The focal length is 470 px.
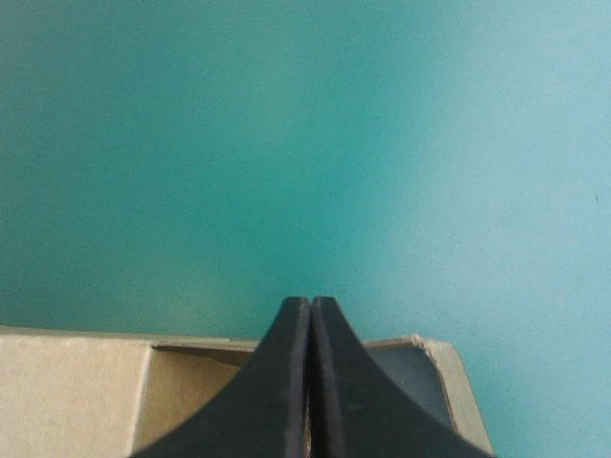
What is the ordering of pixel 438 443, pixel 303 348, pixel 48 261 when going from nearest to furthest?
pixel 438 443 < pixel 303 348 < pixel 48 261

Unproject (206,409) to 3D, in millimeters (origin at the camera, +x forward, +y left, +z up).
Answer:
(72, 15, -31)

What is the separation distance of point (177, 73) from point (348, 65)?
0.169 metres

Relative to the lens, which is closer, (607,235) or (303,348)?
(303,348)

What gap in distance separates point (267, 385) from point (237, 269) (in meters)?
0.306

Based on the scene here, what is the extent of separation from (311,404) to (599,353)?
0.262 meters

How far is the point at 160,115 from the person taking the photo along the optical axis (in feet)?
1.462

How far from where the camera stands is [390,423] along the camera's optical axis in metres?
0.068

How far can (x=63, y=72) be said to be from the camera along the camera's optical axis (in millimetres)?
503

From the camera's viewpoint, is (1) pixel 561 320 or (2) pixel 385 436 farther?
(1) pixel 561 320

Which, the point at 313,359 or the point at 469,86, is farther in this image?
the point at 469,86

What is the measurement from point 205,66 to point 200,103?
3.8 cm

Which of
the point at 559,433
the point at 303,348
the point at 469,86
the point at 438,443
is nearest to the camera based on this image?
the point at 438,443

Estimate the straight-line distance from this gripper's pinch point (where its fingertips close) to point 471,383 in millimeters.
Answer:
229

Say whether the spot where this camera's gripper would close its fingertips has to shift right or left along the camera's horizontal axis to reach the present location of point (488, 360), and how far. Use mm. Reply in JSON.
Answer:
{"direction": "right", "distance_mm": 118}

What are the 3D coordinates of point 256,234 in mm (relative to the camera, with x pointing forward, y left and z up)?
(383, 39, -22)

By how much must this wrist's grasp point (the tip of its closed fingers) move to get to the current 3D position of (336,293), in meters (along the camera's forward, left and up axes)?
(0.229, -0.022, -0.032)

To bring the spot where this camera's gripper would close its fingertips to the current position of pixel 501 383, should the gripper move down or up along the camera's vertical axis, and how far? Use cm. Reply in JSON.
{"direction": "down", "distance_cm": 8.0}

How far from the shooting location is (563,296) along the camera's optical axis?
12.01 inches

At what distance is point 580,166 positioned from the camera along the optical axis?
322mm

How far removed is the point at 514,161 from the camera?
337 millimetres

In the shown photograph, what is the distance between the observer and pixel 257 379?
8.1 centimetres

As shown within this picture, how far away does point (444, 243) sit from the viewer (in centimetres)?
33.6

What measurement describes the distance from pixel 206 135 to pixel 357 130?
137mm

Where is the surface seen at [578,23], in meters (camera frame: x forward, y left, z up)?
(0.348, -0.200, 0.135)

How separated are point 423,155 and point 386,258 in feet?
0.274

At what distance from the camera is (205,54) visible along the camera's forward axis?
448mm
